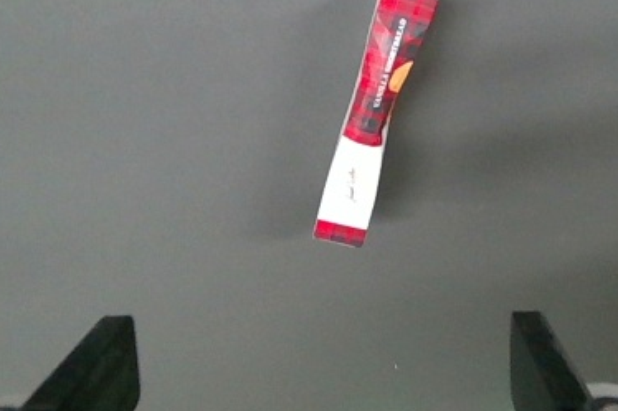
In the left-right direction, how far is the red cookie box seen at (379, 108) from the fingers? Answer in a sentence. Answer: The TCP must translate sideways to align with the red cookie box seen at (379, 108), by 0.023 m right.
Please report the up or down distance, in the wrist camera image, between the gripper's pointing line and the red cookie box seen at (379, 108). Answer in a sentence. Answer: For the arm to point straight at the red cookie box seen at (379, 108), its up/down shift in the gripper's own frame is 0.003 m up.
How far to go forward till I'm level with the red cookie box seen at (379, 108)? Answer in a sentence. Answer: The axial distance from the jaws to the red cookie box seen at (379, 108) is 0.319 m.
